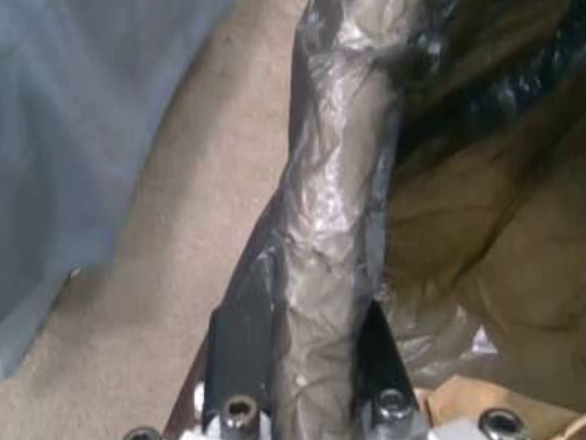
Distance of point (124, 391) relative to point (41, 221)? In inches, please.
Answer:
7.6 in
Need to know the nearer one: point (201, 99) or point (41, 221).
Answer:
point (41, 221)
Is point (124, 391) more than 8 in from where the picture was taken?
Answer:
yep
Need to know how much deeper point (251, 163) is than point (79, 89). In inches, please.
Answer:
13.5 in
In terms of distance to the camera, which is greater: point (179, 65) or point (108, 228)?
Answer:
point (179, 65)
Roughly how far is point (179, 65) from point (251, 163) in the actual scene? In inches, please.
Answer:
7.0 in
